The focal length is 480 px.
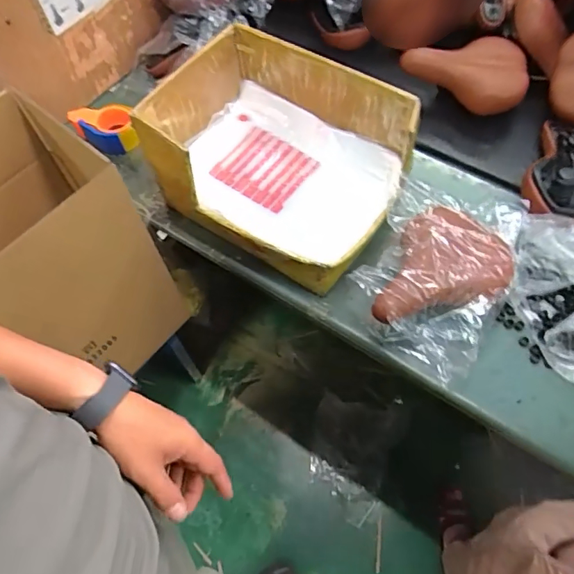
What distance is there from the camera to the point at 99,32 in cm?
100.9

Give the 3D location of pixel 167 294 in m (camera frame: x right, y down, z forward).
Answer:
(-0.249, 0.017, 1.007)

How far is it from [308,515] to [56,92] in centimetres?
120.9

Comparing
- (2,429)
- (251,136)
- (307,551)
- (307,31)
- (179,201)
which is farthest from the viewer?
(307,551)

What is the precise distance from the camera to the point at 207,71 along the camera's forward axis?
873 mm

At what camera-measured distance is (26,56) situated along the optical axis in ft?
3.03

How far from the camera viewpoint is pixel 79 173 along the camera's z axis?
97.4 centimetres

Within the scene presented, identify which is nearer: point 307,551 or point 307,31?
point 307,31

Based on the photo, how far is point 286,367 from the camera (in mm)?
1528

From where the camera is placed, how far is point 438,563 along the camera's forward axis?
1.25 metres

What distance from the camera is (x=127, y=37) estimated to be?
108.1 cm

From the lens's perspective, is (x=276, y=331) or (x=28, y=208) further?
(x=276, y=331)

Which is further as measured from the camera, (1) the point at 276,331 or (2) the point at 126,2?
(1) the point at 276,331

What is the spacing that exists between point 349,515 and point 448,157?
960 millimetres

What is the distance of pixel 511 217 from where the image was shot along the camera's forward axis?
2.829 ft

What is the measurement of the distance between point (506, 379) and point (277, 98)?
66.8cm

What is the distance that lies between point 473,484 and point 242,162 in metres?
1.03

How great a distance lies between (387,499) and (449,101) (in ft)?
3.36

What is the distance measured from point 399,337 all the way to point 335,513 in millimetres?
741

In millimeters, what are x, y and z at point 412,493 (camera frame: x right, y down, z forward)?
(342, 562, 1315)

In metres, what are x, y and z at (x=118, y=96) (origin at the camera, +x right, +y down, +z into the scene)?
(-0.385, -0.434, 1.101)

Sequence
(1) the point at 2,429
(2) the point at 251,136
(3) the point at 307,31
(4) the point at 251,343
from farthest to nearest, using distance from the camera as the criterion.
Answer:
1. (4) the point at 251,343
2. (3) the point at 307,31
3. (2) the point at 251,136
4. (1) the point at 2,429

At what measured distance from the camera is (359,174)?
91.7 cm
